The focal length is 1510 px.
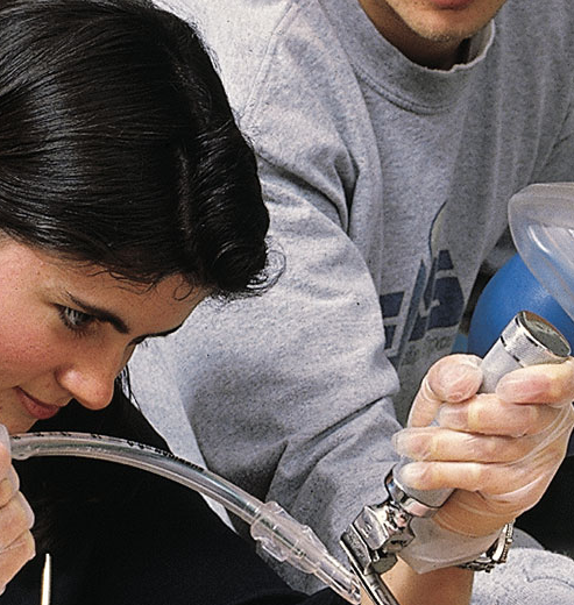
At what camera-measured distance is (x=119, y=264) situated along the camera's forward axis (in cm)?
111

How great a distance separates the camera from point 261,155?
4.72 ft

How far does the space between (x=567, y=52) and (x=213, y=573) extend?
0.80m

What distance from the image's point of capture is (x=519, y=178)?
179 cm

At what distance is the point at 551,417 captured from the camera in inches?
39.6

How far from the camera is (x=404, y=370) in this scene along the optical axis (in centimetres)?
161

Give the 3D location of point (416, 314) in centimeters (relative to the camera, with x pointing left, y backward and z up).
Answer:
(-14, -161, -1)

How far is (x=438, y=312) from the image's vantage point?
5.50 feet

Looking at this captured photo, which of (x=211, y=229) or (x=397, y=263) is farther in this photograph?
(x=397, y=263)

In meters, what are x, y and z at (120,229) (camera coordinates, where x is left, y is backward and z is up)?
(0.12, -1.10, 0.05)

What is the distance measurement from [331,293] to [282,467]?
0.16 metres

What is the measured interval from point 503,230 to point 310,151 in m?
0.41

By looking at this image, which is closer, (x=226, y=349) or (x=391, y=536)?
(x=391, y=536)

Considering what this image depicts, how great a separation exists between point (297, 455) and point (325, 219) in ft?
0.75

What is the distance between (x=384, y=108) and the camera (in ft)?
5.18

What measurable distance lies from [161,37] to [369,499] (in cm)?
42

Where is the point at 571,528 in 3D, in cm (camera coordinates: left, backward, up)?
(-50, -265, -40)

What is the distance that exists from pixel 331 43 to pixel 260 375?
1.22 feet

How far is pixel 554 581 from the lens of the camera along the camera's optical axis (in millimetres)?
1234

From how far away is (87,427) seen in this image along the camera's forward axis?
1.35 metres
